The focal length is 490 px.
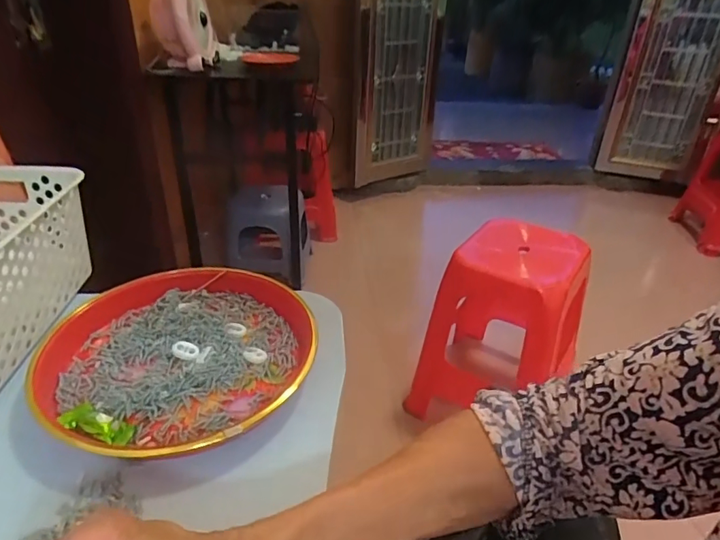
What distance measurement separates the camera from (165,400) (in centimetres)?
38.2

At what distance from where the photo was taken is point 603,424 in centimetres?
30.3

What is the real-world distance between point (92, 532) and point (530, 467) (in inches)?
9.77

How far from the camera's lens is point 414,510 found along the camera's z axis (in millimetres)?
293

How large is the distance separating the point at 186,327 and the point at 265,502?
0.596ft

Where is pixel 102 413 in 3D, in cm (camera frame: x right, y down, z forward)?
(-18.7, 10.5, 35.6)

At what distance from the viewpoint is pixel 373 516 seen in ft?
0.92

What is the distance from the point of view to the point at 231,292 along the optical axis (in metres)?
0.51

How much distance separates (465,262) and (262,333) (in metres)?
0.85

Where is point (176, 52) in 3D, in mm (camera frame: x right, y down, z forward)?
(-626, -742, 1673)

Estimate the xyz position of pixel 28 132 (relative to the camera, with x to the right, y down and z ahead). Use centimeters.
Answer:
(-106.3, -43.9, 157.1)

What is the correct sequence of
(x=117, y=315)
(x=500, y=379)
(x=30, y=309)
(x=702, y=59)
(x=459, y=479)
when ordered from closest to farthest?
(x=459, y=479) < (x=30, y=309) < (x=117, y=315) < (x=500, y=379) < (x=702, y=59)

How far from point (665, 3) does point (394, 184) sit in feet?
4.99

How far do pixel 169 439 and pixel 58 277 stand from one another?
0.731ft

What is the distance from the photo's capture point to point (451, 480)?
0.994 feet

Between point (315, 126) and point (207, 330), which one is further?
point (315, 126)

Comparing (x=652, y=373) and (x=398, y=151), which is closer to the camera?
(x=652, y=373)

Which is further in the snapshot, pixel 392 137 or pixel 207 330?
pixel 392 137

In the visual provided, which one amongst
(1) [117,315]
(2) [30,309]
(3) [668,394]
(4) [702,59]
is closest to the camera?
(3) [668,394]

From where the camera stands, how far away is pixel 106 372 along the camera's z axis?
0.41 m

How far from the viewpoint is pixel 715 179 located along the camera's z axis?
2.09 metres

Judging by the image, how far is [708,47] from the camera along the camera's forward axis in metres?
2.21

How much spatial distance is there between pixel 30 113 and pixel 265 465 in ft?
5.31
